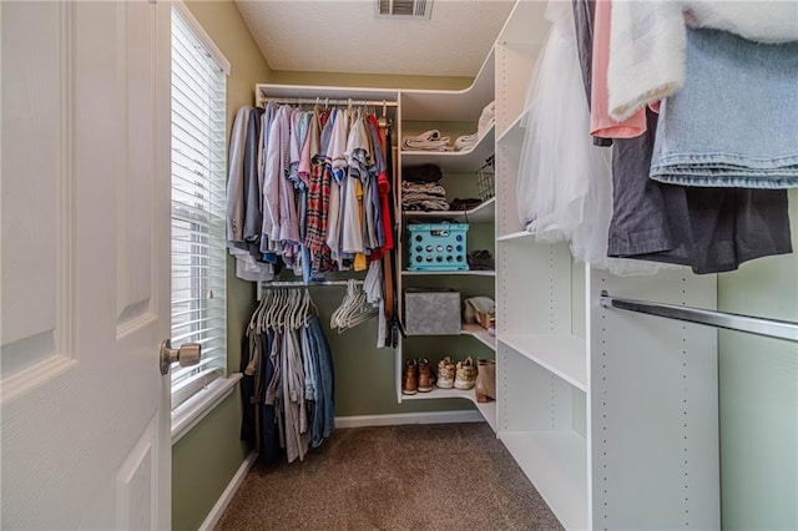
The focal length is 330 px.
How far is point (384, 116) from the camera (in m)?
1.92
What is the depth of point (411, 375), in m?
2.02
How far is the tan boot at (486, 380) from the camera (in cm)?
187.5
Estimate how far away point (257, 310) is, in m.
1.78
